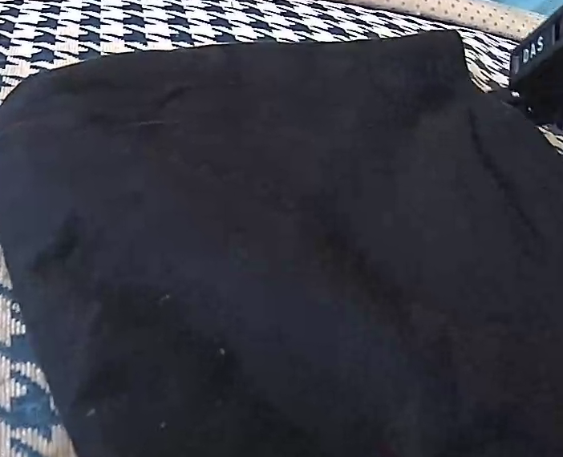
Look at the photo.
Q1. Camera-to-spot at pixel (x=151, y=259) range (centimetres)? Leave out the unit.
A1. 15.7

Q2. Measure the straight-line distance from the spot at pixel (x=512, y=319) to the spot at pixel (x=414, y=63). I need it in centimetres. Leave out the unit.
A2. 13.6

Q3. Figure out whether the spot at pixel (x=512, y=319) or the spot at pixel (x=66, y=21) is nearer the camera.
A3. spot at pixel (x=512, y=319)

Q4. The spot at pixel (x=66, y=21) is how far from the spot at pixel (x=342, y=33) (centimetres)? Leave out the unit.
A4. 16.8

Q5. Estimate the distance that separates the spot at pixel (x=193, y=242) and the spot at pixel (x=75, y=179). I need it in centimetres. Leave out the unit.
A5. 3.9

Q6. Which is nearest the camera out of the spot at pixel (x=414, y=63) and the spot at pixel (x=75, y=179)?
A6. spot at pixel (x=75, y=179)

